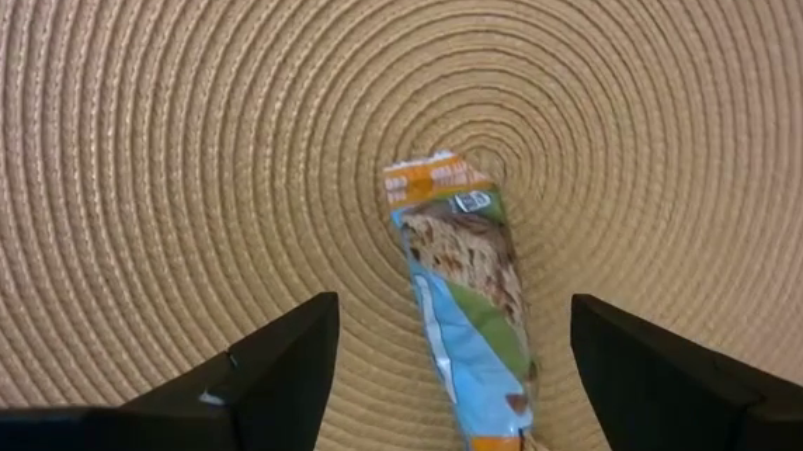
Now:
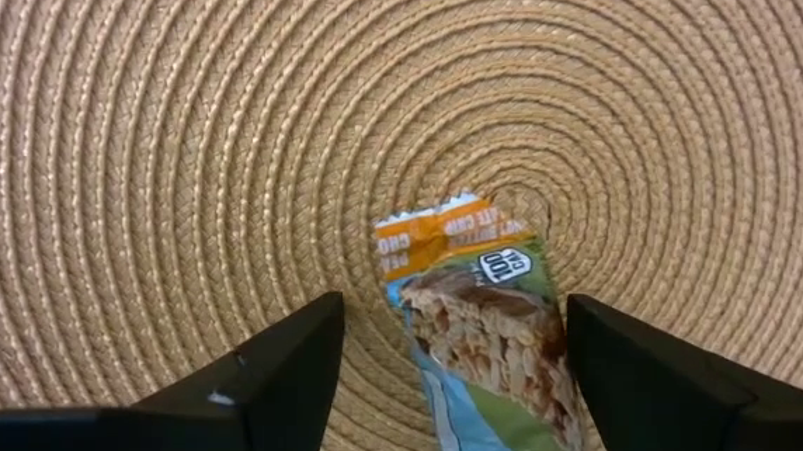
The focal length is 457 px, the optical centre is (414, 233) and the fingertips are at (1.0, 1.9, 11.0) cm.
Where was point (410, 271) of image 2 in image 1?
[407, 203]
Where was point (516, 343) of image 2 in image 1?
[480, 253]
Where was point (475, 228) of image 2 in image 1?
[451, 175]
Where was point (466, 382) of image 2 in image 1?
[445, 280]
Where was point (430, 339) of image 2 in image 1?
[420, 249]
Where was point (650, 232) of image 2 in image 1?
[577, 185]
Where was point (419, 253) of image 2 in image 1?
[413, 190]
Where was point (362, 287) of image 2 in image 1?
[370, 223]
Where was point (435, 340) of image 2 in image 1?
[424, 250]
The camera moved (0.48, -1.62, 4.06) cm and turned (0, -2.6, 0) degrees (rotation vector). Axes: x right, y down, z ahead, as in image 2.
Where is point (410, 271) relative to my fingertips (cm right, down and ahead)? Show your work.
Match in image 1: (407, 203)
Lens distortion: small
Without the rotation = (407, 203) rotated by (0, 2.6, 0) degrees = (428, 203)
Parallax in y = 203 − 271 = -68 px
Pixels from centre = 203 − 233 = -30 px
Depth = (focal length × move down − pixels from centre × move ahead) / parallax = (457 × (-1.62) − (-30) × 4.06) / (-68) = (-740.34 − (-121.8)) / (-68) = -618.54 / (-68) = 9.1 cm
Right of the camera = (x − centre x) × depth / focal length = (410 − 414) × 9.1 / 457 = -0.1 cm
Down from the camera = (y − centre y) × depth / focal length = (271 − 233) × 9.1 / 457 = 0.8 cm
From the fingertips = (right, down, depth) − fingertips = (-0.1, 0.8, 9.1) − (1.0, 1.9, 11.0) = (-1.1, -1.1, -1.9) cm
Between the fingers? maybe
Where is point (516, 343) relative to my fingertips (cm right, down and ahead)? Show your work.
Match in image 1: (480, 253)
Lens distortion: small
Without the rotation = (480, 253) rotated by (0, 2.6, 0) degrees = (501, 253)
Parallax in y = 253 − 343 = -90 px
Pixels from centre = 253 − 233 = 20 px
Depth = (focal length × move down − pixels from centre × move ahead) / parallax = (457 × (-1.62) − 20 × 4.06) / (-90) = (-740.34 − 81.2) / (-90) = -821.54 / (-90) = 9.1 cm
Right of the camera = (x − centre x) × depth / focal length = (516 − 414) × 9.1 / 457 = 2.0 cm
Down from the camera = (y − centre y) × depth / focal length = (343 − 233) × 9.1 / 457 = 2.2 cm
From the fingertips = (right, down, depth) − fingertips = (2.0, 2.2, 9.1) − (1.0, 1.9, 11.0) = (1.0, 0.3, -1.9) cm
Between the fingers? yes
